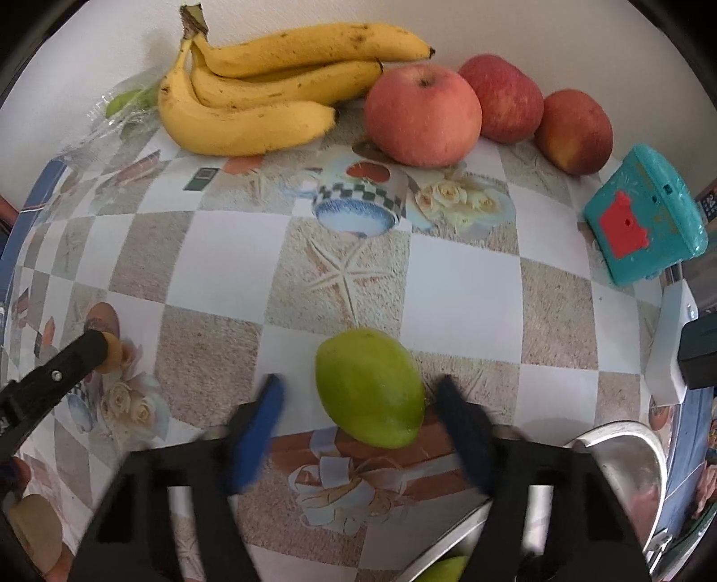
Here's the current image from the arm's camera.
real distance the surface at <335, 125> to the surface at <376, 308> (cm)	14.6
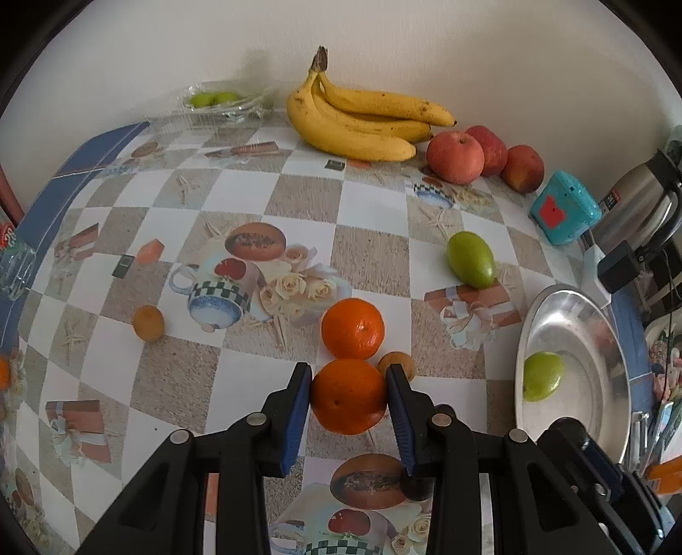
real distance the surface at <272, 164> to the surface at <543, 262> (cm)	34.7
